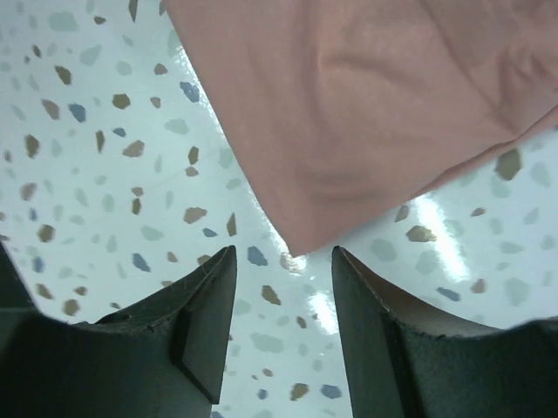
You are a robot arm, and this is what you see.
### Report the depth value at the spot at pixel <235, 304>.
27.4 centimetres

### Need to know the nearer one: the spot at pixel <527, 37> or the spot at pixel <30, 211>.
the spot at pixel <527, 37>

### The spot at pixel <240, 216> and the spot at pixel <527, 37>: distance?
21.8 centimetres

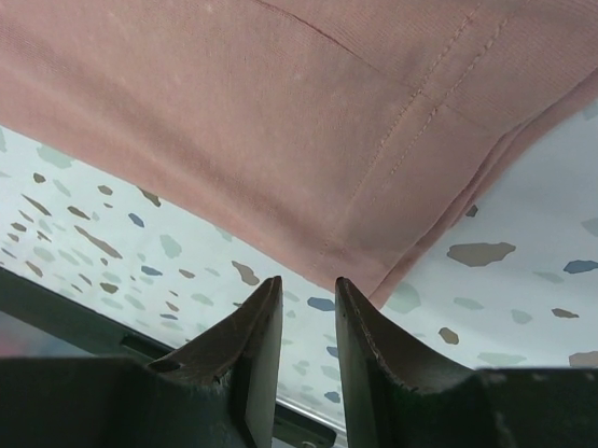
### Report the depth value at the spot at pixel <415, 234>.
14.3 centimetres

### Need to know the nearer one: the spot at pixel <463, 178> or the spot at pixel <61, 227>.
the spot at pixel <463, 178>

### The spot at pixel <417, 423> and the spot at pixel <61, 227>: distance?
25.9 centimetres

